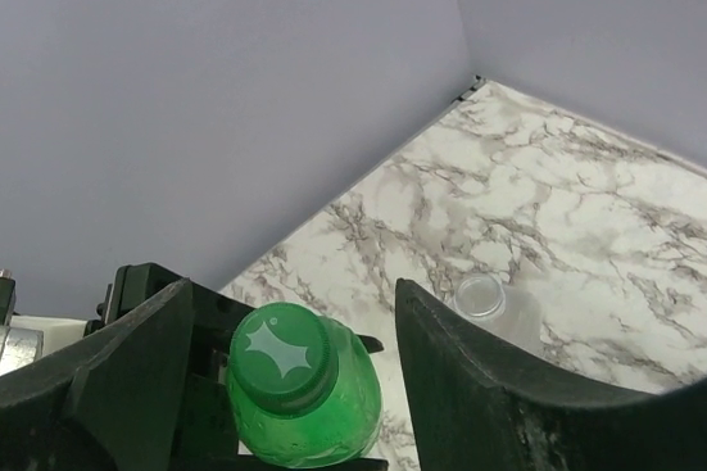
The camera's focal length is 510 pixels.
Input: Tell me how far the end effector's fingertips are from the green bottle. Roughly is fine.
Output: 27 millimetres
Input: Sideways adjustment for the green cap? Roughly is fine.
Output: left by 2 millimetres
